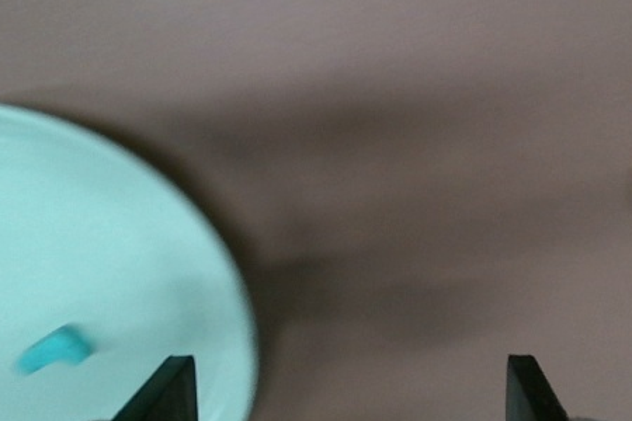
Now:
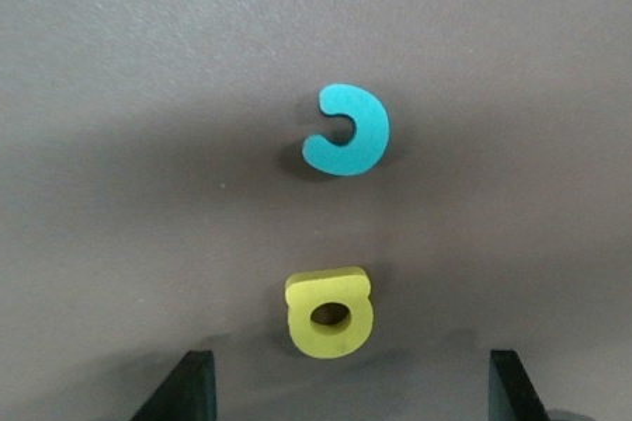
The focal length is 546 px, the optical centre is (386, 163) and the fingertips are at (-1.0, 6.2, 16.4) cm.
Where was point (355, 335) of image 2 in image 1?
out of view
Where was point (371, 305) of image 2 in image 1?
out of view
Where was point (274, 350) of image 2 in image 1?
[626, 208]
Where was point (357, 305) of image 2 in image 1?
out of view
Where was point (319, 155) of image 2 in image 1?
out of view
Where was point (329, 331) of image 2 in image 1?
out of view
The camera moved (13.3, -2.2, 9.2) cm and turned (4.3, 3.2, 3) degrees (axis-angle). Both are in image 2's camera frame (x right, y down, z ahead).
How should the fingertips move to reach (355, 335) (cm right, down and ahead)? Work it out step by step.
In image 1: out of view, so can't triangulate
Depth ≈ 16.1 cm
Right of the camera = (x − centre x) × depth / focal length = (355 − 386) × 16.1 / 546 = -0.9 cm
Down from the camera = (y − centre y) × depth / focal length = (335 − 163) × 16.1 / 546 = 5.1 cm
Offset = (right, down, depth) − fingertips = (-0.9, 5.1, 16.1) − (-1.0, 6.2, 16.4) = (0.1, -1.1, -0.3) cm
Would closing now pinch that exact spot? maybe
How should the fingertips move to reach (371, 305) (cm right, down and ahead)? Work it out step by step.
In image 1: out of view, so can't triangulate
Depth ≈ 16.0 cm
Right of the camera = (x − centre x) × depth / focal length = (371 − 386) × 16.0 / 546 = -0.4 cm
Down from the camera = (y − centre y) × depth / focal length = (305 − 163) × 16.0 / 546 = 4.2 cm
Offset = (right, down, depth) − fingertips = (-0.4, 4.2, 16.0) − (-1.0, 6.2, 16.4) = (0.6, -2.0, -0.4) cm
Would closing now pinch that exact spot? no
